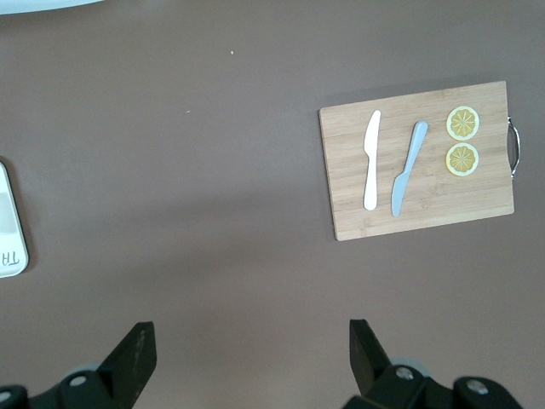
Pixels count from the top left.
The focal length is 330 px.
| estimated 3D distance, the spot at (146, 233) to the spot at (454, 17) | 66.7 cm. |
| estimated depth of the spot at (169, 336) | 62.7 cm. |
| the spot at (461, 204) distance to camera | 59.4 cm. |
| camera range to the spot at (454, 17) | 56.5 cm. |
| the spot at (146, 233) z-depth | 60.4 cm. |
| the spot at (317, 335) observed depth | 63.0 cm. |
